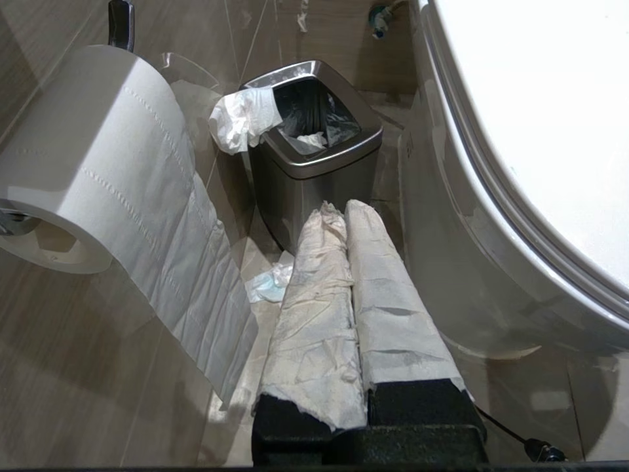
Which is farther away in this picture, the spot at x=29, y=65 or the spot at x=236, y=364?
It would be the spot at x=236, y=364.

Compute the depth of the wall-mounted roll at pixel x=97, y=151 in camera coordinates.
About 169 mm from the camera.

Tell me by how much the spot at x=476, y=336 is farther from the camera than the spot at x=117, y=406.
259 mm, approximately.

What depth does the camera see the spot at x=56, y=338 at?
Estimated at 299 mm.

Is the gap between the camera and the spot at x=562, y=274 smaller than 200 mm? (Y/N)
N

